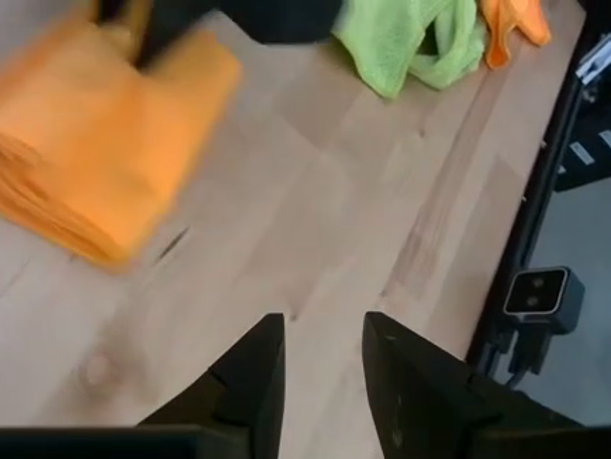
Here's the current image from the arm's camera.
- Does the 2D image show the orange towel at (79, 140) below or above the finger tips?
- above
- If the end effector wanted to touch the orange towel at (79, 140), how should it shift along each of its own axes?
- left 11.0 cm, up 3.3 cm, forward 13.9 cm
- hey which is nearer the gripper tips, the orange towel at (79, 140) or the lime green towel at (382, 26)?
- the orange towel
